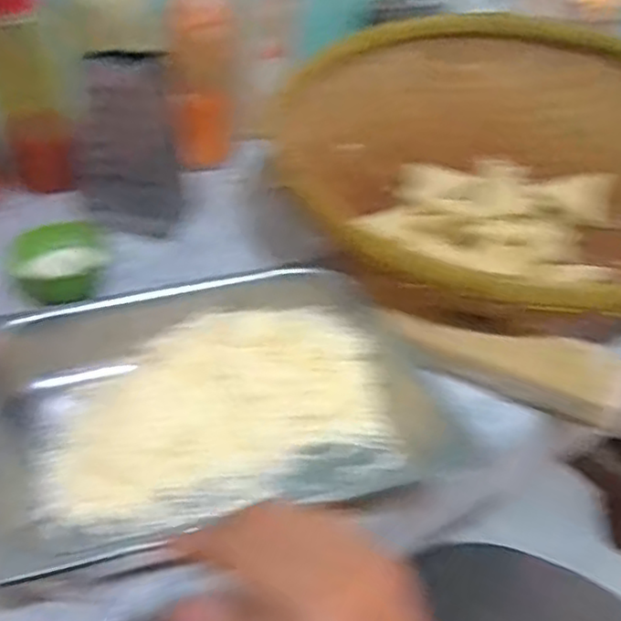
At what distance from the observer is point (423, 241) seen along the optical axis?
67.4cm

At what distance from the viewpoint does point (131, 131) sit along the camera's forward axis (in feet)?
2.562

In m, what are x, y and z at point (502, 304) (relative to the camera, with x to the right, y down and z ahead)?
(0.154, 0.002, 0.592)

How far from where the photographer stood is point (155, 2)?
813 mm

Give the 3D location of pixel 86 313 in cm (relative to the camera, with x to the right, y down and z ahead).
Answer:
(-18.8, 0.7, 57.4)

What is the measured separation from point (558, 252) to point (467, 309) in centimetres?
15.9

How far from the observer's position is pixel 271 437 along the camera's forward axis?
52.0 cm

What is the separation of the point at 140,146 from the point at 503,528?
0.982m

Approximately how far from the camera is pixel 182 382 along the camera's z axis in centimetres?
52.2

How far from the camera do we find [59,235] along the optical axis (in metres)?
0.688

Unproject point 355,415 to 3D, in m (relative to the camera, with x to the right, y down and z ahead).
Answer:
(0.034, 0.087, 0.543)

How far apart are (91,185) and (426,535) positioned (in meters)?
0.521

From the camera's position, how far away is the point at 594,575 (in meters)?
1.243

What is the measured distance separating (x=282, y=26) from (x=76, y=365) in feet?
1.885

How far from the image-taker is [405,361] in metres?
0.572

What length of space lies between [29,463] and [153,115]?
0.436 m

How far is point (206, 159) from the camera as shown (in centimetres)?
86.6

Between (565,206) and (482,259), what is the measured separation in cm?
16.6
